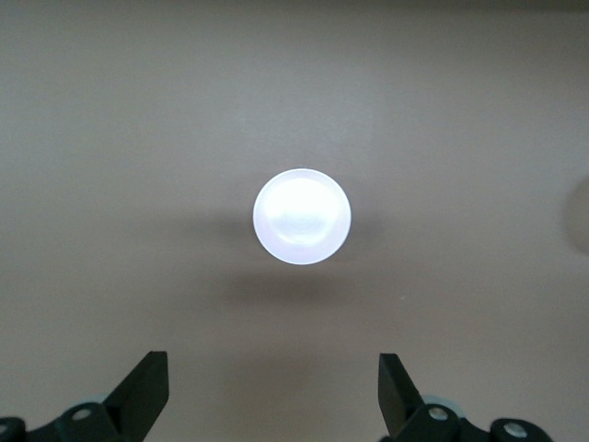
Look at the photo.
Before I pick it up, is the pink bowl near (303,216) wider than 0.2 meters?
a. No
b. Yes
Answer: a
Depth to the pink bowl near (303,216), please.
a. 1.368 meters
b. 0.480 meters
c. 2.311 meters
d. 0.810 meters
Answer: b
